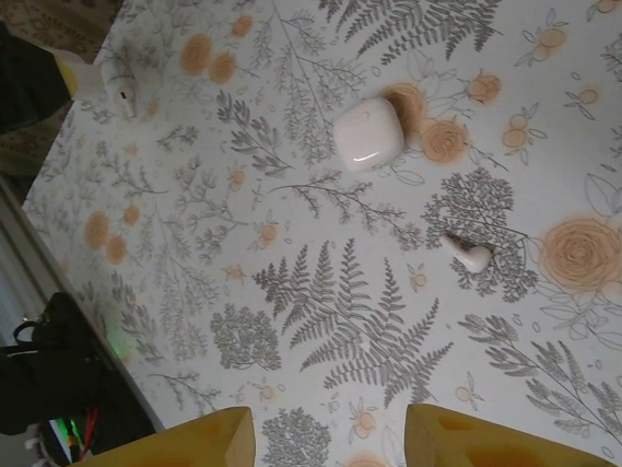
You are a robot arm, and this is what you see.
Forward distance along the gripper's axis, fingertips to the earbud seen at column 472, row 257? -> Along where the gripper points, the separation between its tips and the earbud seen at column 472, row 257 is 15.9 centimetres.
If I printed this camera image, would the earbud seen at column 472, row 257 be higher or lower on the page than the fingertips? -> The earbud seen at column 472, row 257 is higher in the camera image.
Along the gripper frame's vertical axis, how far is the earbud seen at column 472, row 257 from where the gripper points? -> The up/down offset of the earbud seen at column 472, row 257 from the tool axis, in the gripper's own frame, is 3.2 centimetres down.
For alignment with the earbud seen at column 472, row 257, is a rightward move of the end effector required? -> yes
